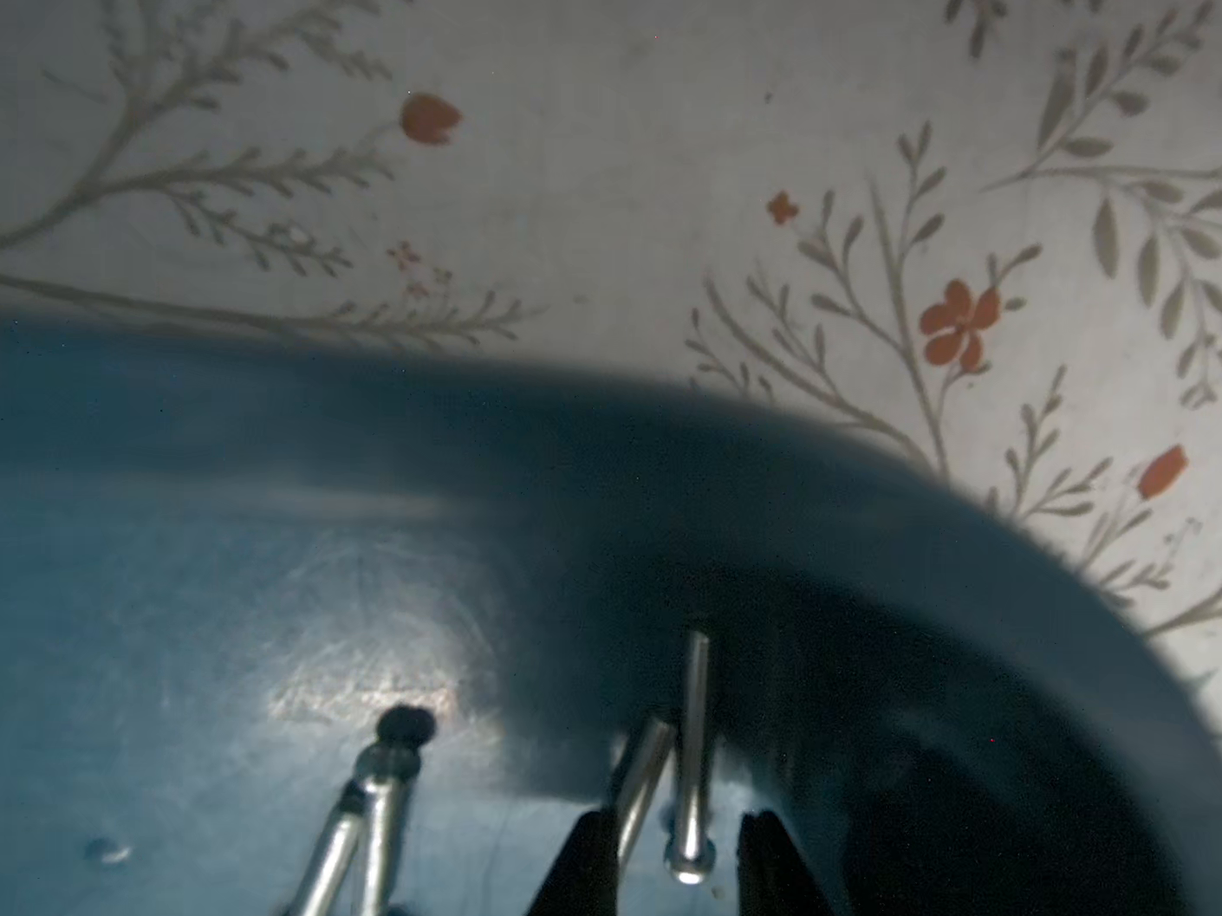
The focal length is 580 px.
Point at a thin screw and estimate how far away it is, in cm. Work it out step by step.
Position in the image: (690, 857)
Edge pixels: (690, 630), (690, 884)
Apparent size = 884 - 630 = 254 px
Real size ≈ 4.4 cm
Distance from the camera = focal length · real size / apparent size = 580 · 4.4 / 254 = 10.0 cm
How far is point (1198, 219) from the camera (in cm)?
9.4
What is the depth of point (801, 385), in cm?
9.3
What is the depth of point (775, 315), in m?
0.09
